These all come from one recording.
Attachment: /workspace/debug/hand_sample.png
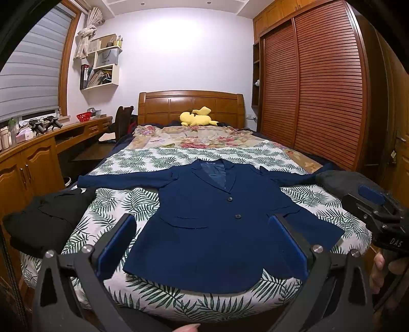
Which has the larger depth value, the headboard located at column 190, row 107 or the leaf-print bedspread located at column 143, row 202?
headboard
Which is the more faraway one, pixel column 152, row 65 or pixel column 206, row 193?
pixel column 152, row 65
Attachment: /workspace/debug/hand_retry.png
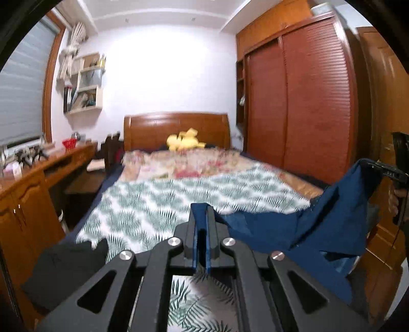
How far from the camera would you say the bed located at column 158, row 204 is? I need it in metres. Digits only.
0.80
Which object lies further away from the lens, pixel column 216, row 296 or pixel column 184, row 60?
pixel column 184, row 60
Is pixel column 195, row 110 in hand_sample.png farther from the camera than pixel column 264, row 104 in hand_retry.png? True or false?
true
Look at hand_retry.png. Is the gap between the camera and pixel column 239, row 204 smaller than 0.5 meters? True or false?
false
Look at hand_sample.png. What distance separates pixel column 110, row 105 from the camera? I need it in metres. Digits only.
1.87
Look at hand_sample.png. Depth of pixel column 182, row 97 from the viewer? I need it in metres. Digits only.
1.95
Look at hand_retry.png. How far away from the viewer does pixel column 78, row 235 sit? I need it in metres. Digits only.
0.47
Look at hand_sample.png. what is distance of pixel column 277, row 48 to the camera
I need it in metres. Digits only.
1.20
